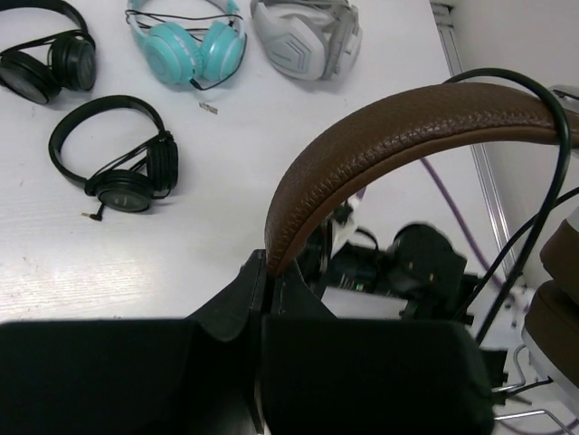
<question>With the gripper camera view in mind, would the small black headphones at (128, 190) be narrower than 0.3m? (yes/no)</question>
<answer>Yes.</answer>
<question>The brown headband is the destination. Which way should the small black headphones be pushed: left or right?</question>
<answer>right</answer>
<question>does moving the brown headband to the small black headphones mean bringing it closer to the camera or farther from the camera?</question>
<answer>farther</answer>
